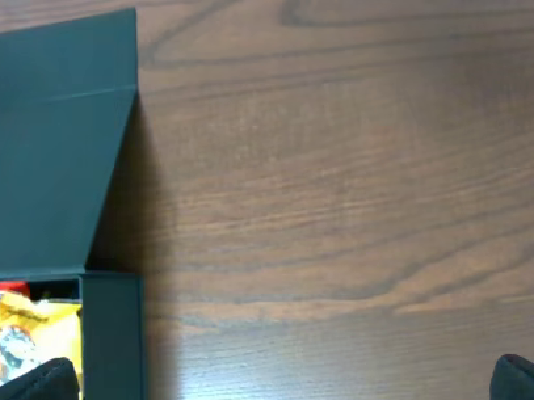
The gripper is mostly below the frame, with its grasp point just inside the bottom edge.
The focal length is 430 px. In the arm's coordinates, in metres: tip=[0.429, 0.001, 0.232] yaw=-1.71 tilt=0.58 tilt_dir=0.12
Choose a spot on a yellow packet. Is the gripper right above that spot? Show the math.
Yellow packet: pixel (36, 327)
Spot straight below the gripper: (331, 320)
Gap right in the picture ≈ -0.193 m
Gap up in the picture ≈ -0.004 m
Picture right, in the arm's axes = (cos(yaw), sin(yaw)) = (cos(-1.71), sin(-1.71)) = (-0.139, -0.990)
Picture up, in the arm's axes = (-sin(yaw), cos(yaw)) = (0.990, -0.139)
Move = gap right × picture right + gap up × picture up = -0.193 × (-0.139, -0.990) + (-0.004) × (0.990, -0.139) = (0.023, 0.192) m
Goal = tip + move = (0.429, 0.001) + (0.023, 0.192) = (0.452, 0.193) m
Distance to move = √(0.023² + 0.192²) = 0.193 m
Lined up (within 0.02 m)? 0.193 ≥ 0.02, so no
